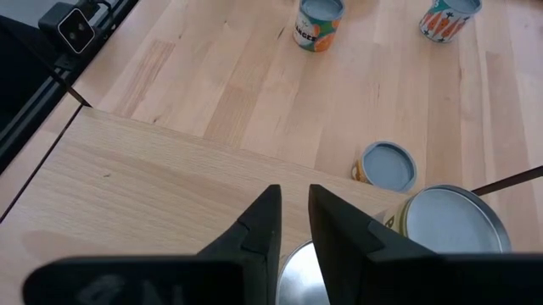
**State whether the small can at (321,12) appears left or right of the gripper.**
Right, as far as I can tell.

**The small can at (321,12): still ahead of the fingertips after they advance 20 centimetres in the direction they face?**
Yes.

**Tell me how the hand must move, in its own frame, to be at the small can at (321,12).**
Shift 5.8 centimetres to the right, 10.2 centimetres up and 32.2 centimetres forward.

